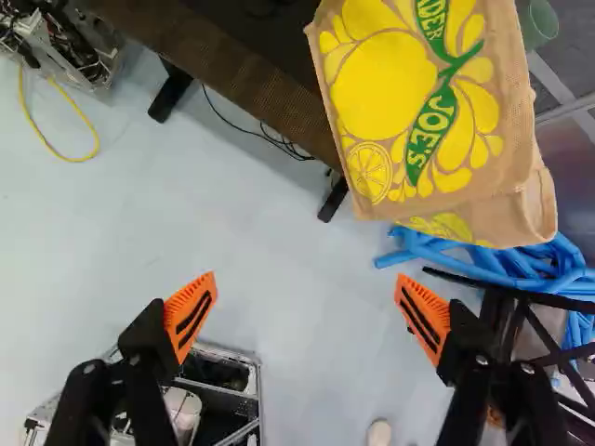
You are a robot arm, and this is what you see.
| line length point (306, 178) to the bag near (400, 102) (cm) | 79.3 |
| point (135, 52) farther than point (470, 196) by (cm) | 67.4 |
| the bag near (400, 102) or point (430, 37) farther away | bag near (400, 102) |
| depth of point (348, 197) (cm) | 119.1 |
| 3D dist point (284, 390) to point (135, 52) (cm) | 173.0 |
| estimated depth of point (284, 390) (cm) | 112.3 |
